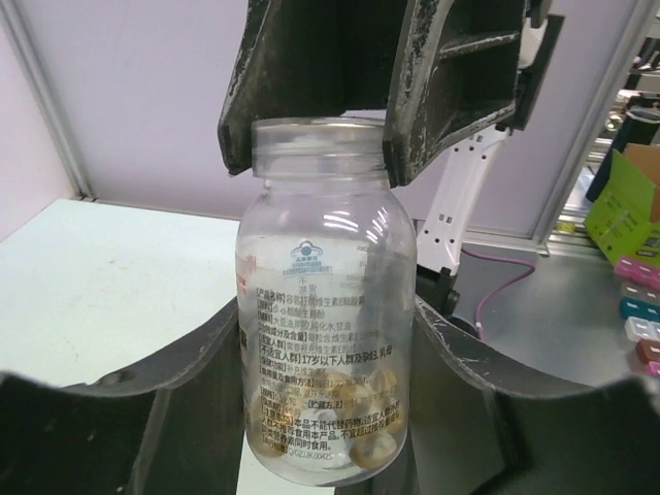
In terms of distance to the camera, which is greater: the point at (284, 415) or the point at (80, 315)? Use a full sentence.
Of the point at (284, 415) and the point at (80, 315), the one sitting further away is the point at (80, 315).
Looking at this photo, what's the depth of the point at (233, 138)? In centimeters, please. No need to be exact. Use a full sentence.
The distance between the lens and the point at (233, 138) is 11 centimeters.
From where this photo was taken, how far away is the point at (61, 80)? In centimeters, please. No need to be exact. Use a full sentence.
Relative to the camera, the point at (61, 80) sits at a depth of 77 centimeters.
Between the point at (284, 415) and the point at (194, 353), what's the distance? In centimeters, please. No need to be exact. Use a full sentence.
The Euclidean distance from the point at (284, 415) to the point at (194, 353) measures 3 centimeters.
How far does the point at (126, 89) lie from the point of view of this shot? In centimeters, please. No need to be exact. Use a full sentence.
The depth of the point at (126, 89) is 76 centimeters.
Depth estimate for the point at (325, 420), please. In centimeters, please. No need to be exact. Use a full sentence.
The photo places the point at (325, 420) at a depth of 11 centimeters.
